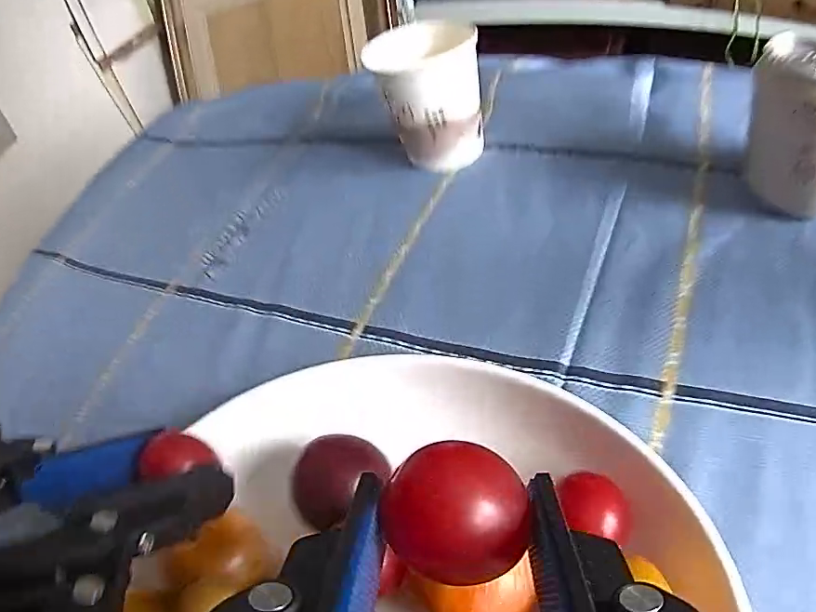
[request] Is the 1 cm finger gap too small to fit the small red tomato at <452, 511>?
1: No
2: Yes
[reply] 2
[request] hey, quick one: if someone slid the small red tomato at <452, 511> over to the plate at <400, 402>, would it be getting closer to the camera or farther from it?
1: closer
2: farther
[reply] 2
